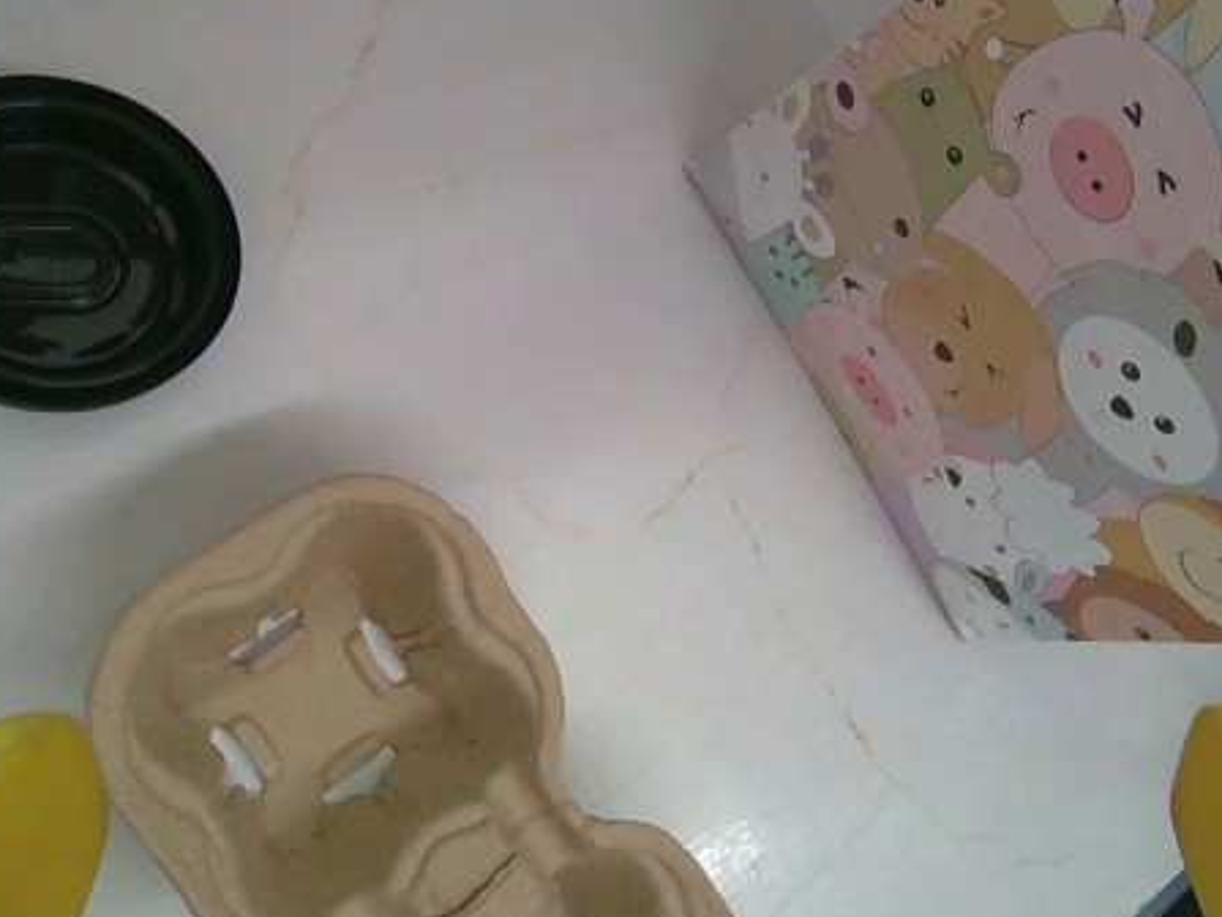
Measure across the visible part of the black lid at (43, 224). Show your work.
Actual size: about 8.8 cm
Endpoints: (43, 77), (43, 408)
Apparent size = 408 - 77 = 331 px
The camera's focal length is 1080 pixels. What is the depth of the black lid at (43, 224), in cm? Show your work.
Distance = focal length * actual size / apparent size = 1080 * 8.8 / 331 = 28.7 cm
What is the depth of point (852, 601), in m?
0.387
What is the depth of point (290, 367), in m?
0.316
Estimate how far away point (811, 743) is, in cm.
36.6
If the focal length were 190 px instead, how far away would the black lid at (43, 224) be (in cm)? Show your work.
Distance = focal length * actual size / apparent size = 190 * 8.8 / 331 = 5.1 cm
